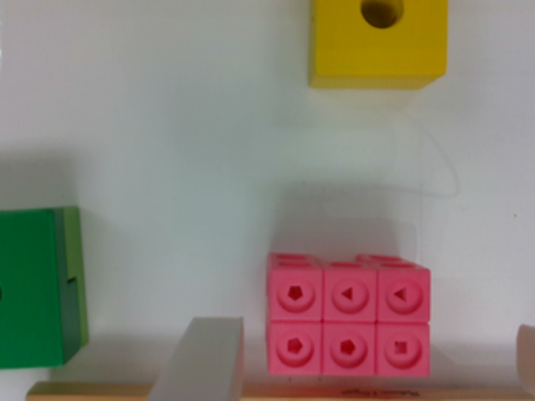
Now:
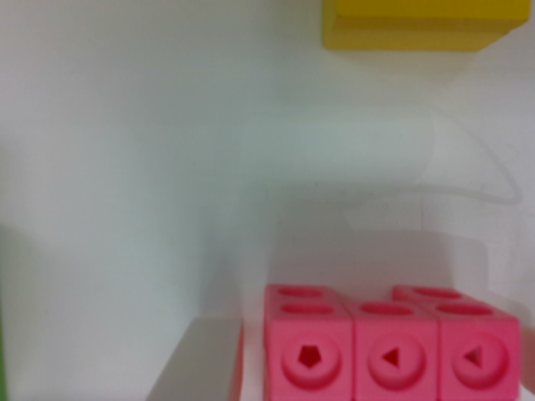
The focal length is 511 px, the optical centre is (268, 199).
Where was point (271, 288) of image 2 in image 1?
[272, 254]
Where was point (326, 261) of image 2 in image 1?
[310, 236]
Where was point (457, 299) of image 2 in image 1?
[397, 261]
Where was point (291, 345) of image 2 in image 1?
[283, 285]
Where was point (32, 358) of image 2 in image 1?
[106, 300]
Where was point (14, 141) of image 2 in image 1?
[96, 150]
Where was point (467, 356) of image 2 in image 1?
[396, 294]
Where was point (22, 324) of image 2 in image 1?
[100, 277]
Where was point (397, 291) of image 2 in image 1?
[358, 257]
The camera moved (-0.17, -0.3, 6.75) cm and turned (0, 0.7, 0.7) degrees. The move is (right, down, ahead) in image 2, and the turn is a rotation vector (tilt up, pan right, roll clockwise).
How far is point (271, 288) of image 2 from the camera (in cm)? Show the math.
Same point in image 1: (272, 254)
Lens distortion: small
Corrected for the turn = (272, 254) rotated by (0, -0.7, -0.7) degrees = (266, 254)
Parallax in y = 254 − 288 = -34 px
Pixels from centre = 254 − 199 = 55 px
Depth = (focal length × move down − pixels from centre × move ahead) / parallax = (511 × (-0.3) − 55 × 6.75) / (-34) = (-153.3 − 371.25) / (-34) = -524.55 / (-34) = 15.4 cm
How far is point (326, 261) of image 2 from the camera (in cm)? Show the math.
Same point in image 1: (310, 236)
Lens distortion: small
Corrected for the turn = (310, 236) rotated by (0, -0.7, -0.7) degrees = (304, 235)
Parallax in y = 235 − 261 = -26 px
Pixels from centre = 235 − 199 = 36 px
Depth = (focal length × move down − pixels from centre × move ahead) / parallax = (511 × (-0.3) − 36 × 6.75) / (-26) = (-153.3 − 243) / (-26) = -396.3 / (-26) = 15.2 cm
